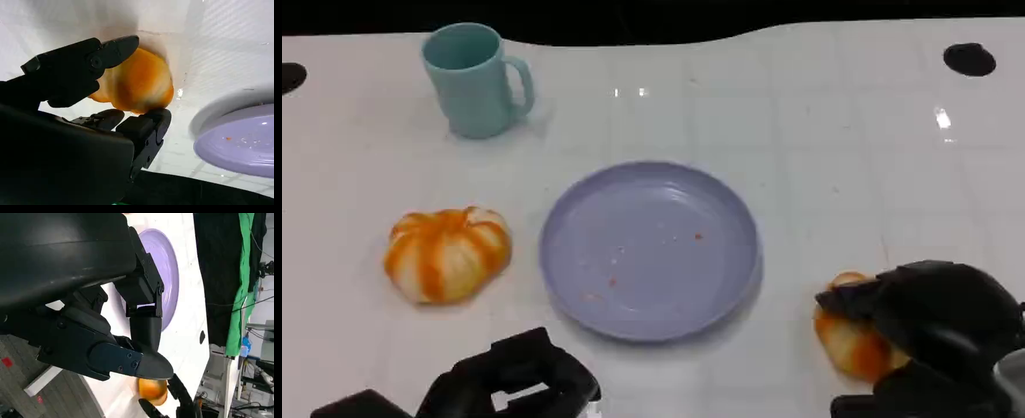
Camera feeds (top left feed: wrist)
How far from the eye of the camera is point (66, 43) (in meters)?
0.17

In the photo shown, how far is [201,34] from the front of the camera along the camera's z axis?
0.13 metres

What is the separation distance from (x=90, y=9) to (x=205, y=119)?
18.5cm

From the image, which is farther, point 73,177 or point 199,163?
point 199,163

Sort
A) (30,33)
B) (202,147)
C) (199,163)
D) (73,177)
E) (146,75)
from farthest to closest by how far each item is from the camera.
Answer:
(199,163) > (202,147) > (30,33) > (146,75) > (73,177)

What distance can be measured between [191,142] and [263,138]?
102mm

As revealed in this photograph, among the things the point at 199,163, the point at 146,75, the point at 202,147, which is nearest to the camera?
the point at 146,75

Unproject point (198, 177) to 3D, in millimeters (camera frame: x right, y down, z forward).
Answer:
(166, 199, 451)

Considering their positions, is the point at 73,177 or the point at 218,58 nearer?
the point at 73,177

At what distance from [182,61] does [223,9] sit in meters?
0.05

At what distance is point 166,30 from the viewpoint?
5.42 inches

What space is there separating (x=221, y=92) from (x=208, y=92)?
0.039 ft

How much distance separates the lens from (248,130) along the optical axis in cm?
21.9

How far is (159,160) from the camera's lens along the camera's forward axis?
1.301 ft

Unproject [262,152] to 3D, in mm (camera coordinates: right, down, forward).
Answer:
(190, 74, 252)

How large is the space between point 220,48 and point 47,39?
16.7cm

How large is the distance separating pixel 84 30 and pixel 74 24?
0.01m

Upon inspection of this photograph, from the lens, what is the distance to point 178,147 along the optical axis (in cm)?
32.0

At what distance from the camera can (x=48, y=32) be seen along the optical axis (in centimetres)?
16.5

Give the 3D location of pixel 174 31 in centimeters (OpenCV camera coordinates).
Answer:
(3.0, -6.0, 13.6)

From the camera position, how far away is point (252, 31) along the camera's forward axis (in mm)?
123

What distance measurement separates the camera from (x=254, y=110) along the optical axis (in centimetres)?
16.6

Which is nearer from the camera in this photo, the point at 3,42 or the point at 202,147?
the point at 3,42
